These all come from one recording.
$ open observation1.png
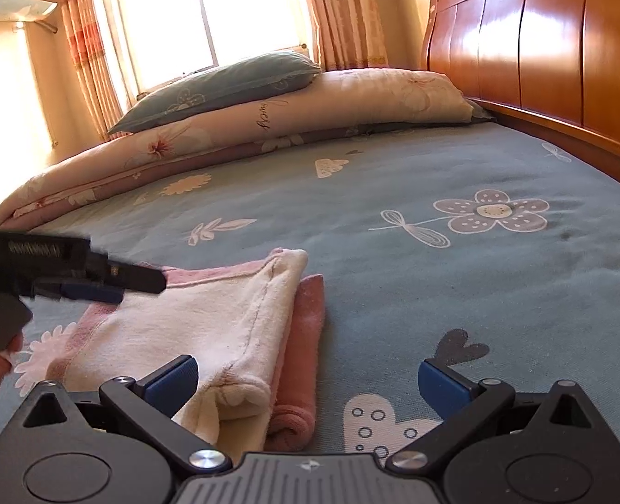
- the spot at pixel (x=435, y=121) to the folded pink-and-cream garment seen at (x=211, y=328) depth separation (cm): 61.9
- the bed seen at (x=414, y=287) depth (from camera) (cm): 29.2
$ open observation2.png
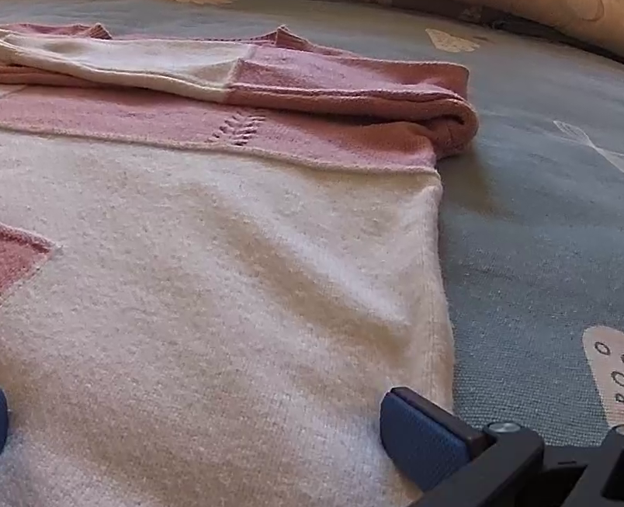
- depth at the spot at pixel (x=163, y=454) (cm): 13.0
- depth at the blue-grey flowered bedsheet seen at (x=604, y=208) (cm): 30.1
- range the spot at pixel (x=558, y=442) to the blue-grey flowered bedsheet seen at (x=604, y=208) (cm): 19.0
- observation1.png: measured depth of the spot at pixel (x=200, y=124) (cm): 89.7
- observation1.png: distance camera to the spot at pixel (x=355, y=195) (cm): 51.7
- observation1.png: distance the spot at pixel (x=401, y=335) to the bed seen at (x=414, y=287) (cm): 6.1
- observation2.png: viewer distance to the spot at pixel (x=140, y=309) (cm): 17.3
